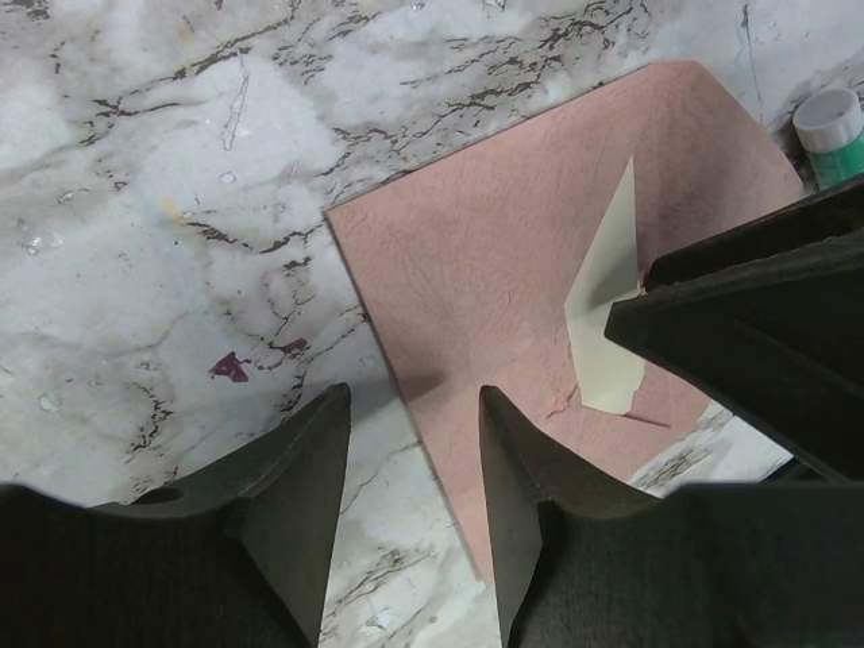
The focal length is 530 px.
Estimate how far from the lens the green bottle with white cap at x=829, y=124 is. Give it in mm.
190mm
